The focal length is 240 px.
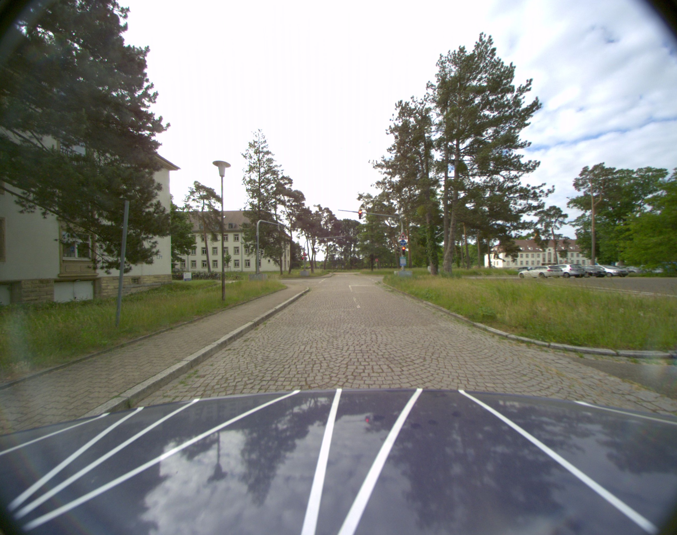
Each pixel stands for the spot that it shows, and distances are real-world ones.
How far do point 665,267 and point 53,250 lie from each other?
48276mm

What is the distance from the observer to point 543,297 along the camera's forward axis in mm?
7888

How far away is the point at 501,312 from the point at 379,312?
370 cm

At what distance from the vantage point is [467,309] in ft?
25.5

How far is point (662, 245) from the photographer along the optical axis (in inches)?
862

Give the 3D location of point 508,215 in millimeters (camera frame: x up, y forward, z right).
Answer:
(5217, 22627, 16088)

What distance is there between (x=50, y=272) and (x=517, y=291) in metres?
24.1

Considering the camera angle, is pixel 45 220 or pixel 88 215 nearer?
pixel 88 215

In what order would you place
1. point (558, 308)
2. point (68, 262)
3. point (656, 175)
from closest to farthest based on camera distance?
point (558, 308) < point (68, 262) < point (656, 175)

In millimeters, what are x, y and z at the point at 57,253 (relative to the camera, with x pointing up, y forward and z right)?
(1044, 14493, -17193)

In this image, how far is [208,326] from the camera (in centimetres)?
659

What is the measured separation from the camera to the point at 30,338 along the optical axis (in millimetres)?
4106

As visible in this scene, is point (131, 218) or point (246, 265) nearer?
point (131, 218)

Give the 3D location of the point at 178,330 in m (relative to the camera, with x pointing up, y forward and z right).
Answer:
(-1.53, 6.03, -4.09)

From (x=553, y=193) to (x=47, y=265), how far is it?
114 feet

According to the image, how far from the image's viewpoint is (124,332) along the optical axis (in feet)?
17.3

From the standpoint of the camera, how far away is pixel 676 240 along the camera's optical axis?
2062cm

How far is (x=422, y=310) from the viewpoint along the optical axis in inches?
361

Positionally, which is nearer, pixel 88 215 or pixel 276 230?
pixel 88 215

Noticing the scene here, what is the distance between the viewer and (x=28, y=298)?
1312 centimetres

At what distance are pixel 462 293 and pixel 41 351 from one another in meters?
10.3

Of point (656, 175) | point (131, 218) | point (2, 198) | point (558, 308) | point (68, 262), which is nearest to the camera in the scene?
point (558, 308)

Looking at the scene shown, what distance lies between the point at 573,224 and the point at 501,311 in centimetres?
9557
